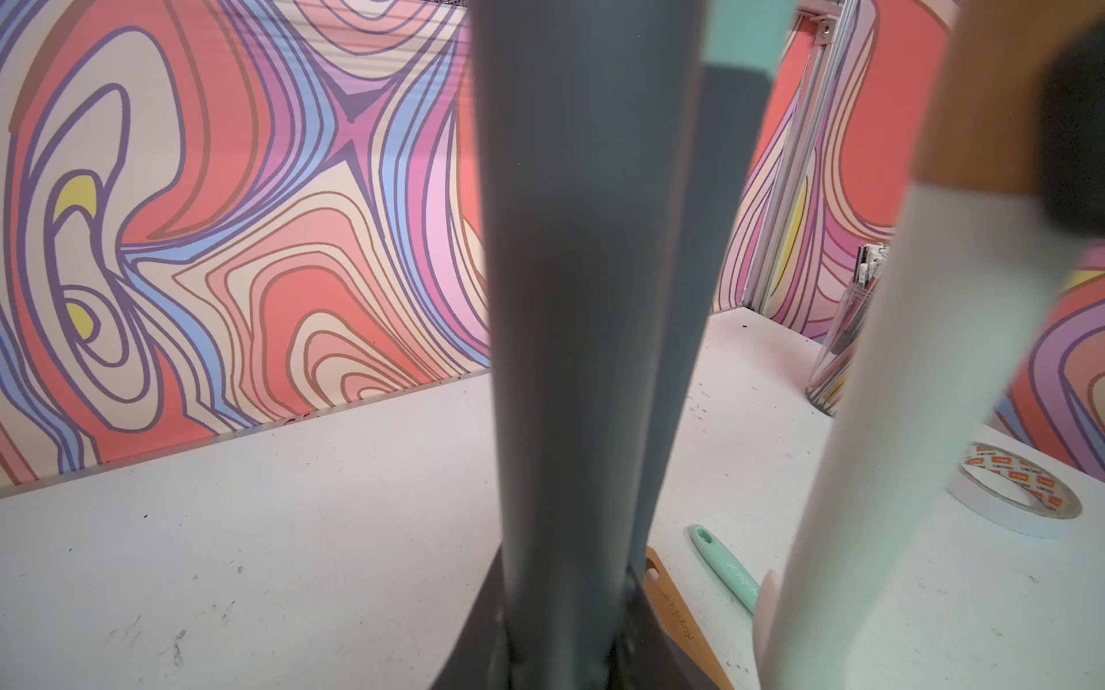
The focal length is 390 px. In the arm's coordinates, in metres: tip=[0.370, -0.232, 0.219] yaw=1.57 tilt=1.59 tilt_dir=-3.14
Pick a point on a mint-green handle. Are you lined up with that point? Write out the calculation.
Mint-green handle: at (723, 562)
Spot straight below the gripper: below the picture
Gap right in the picture ≈ 0.146 m
Gap up in the picture ≈ 0.144 m
Picture right, in the arm's axes = (cos(yaw), sin(yaw)) = (cos(1.57), sin(1.57)) = (0.001, 1.000)
Picture up, in the arm's axes = (-sin(yaw), cos(yaw)) = (-1.000, 0.001)
Move = gap right * picture right + gap up * picture up = 0.146 * (0.001, 1.000) + 0.144 * (-1.000, 0.001) = (-0.144, 0.146) m
Goal = tip + move = (0.370, -0.232) + (-0.144, 0.146) = (0.226, -0.086) m
Length of the move = sqrt((-0.144)^2 + 0.146^2) = 0.205 m
Lined up (within 0.02 m)? 0.205 >= 0.02, so no
